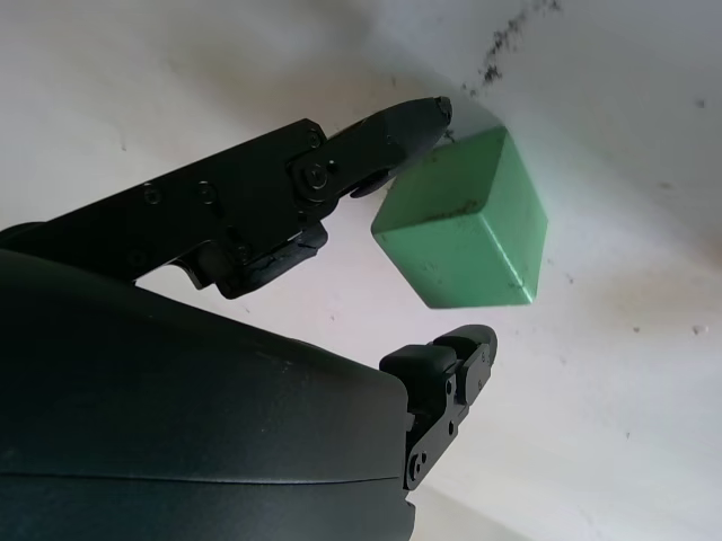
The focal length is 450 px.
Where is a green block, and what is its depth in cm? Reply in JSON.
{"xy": [461, 220], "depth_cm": 14.8}
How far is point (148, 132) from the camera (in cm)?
24.9
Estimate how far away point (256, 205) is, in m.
0.086
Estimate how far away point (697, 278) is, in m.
0.188
